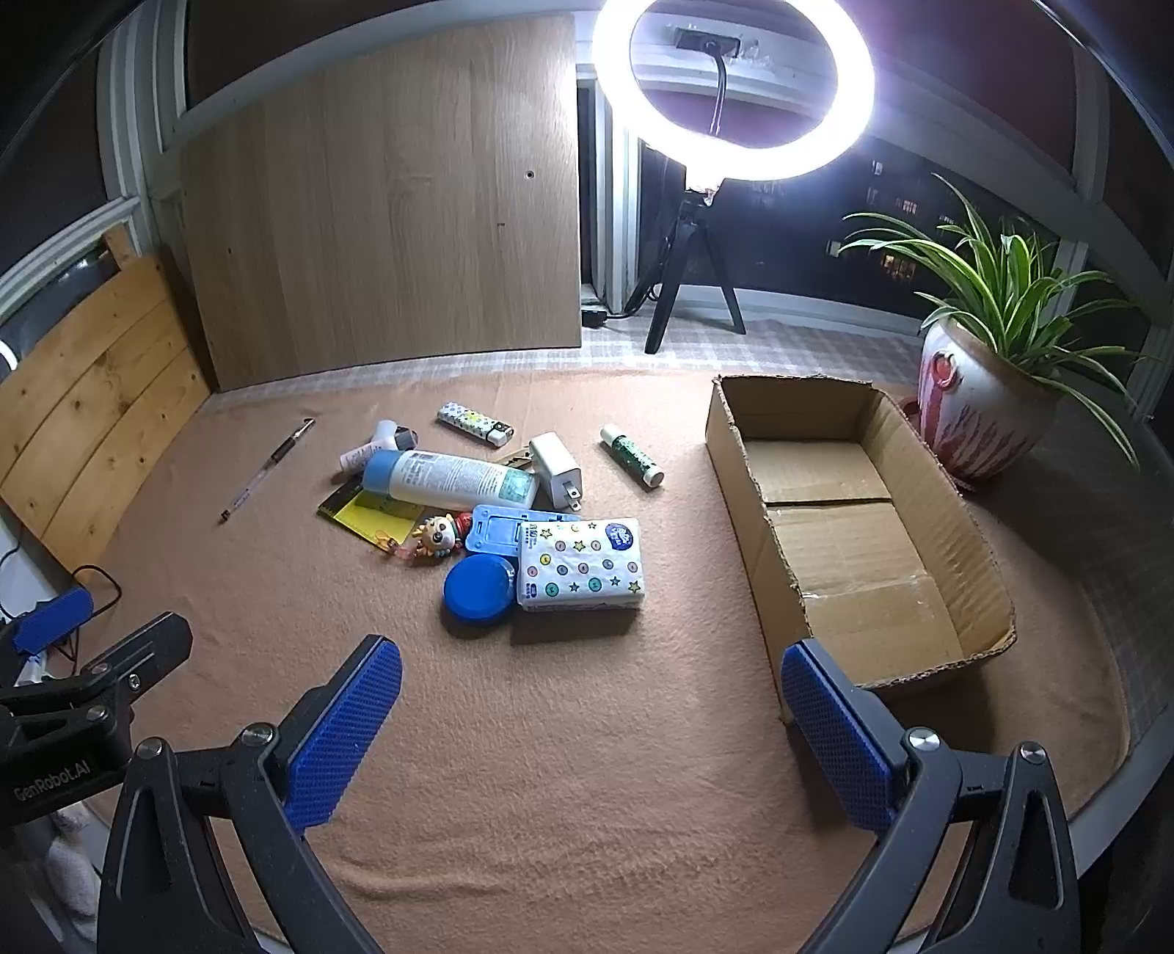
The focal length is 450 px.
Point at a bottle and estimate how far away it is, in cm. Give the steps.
Location: (442, 481)
Endpoints: (445, 509), (454, 456)
Size in the image = √((454 − 445)² + (509 − 456)²) = 54 px
True size ≈ 4.1 cm
Distance = focal length × true size ÷ size in the image = 450 × 4.1 ÷ 54 = 34.2 cm
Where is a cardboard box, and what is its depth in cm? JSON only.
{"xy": [866, 555], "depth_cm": 29.7}
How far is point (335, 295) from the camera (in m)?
0.45
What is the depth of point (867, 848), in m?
0.17
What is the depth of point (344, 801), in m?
0.20
